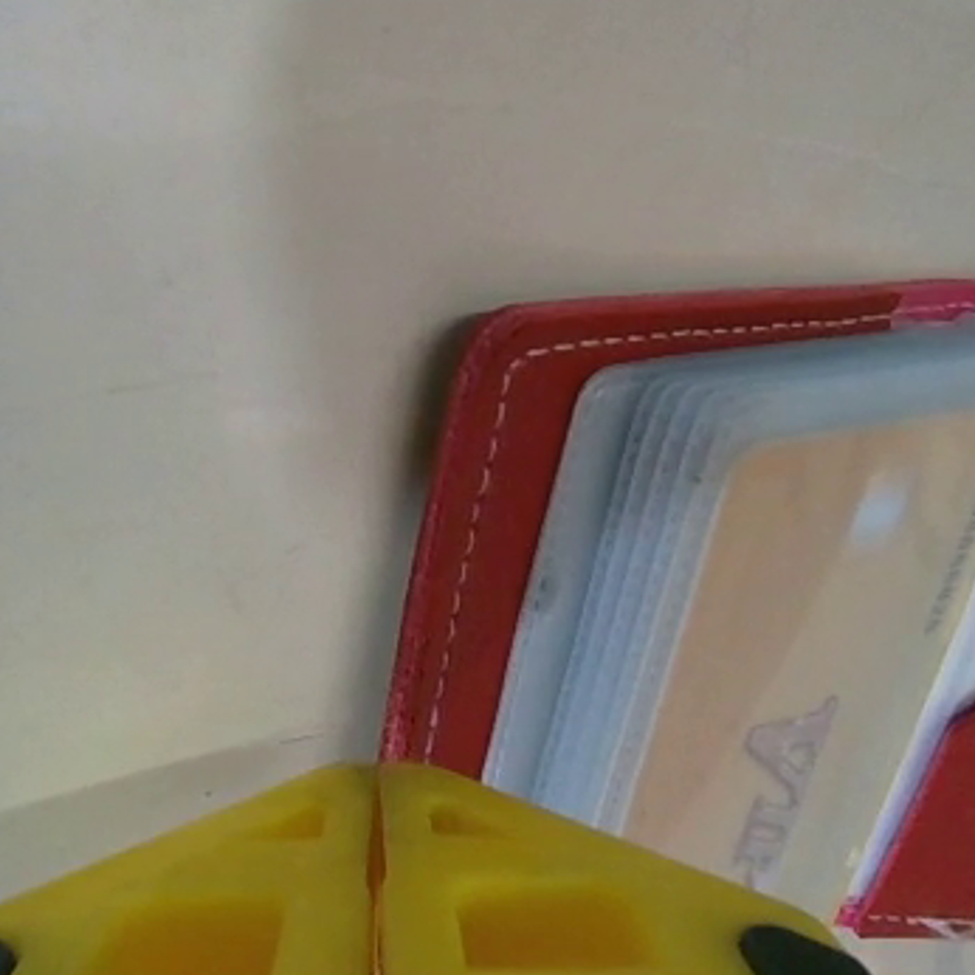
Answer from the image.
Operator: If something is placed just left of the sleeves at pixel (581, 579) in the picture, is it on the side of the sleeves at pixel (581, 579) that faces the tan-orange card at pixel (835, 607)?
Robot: No.
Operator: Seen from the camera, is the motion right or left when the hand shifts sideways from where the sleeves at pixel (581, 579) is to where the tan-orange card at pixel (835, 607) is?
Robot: Right.
